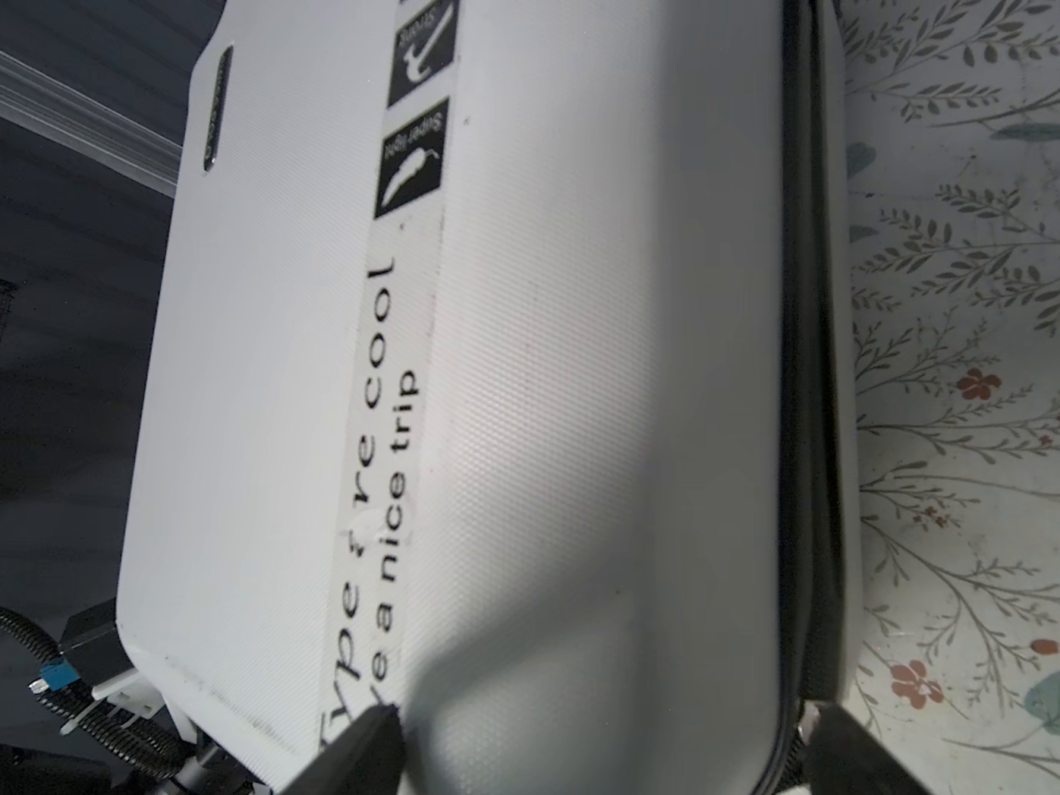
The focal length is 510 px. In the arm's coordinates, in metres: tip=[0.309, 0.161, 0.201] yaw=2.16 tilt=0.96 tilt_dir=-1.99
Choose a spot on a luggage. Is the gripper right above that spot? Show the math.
Luggage: pixel (574, 395)
Spot straight below the gripper: (842, 659)
Offset right in the image ~ 0.010 m (measured parallel to the ground, though from here the point appears left of the landing spot)
Offset up in the image ~ 0.055 m
Image right, in the arm's axes = (cos(yaw), sin(yaw)) = (cos(2.16), sin(2.16)) = (-0.556, 0.831)
Image up, in the arm's axes = (-sin(yaw), cos(yaw)) = (-0.831, -0.556)
Move = offset right * image right + offset up * image up = 0.010 * (-0.556, 0.831) + 0.055 * (-0.831, -0.556) = (-0.051, -0.022) m
New position = tip + move = (0.309, 0.161) + (-0.051, -0.022) = (0.258, 0.139) m
Length of the move = sqrt((-0.051)**2 + (-0.022)**2) = 0.056 m
Lined up (within 0.02 m)? 0.056 >= 0.02, so no
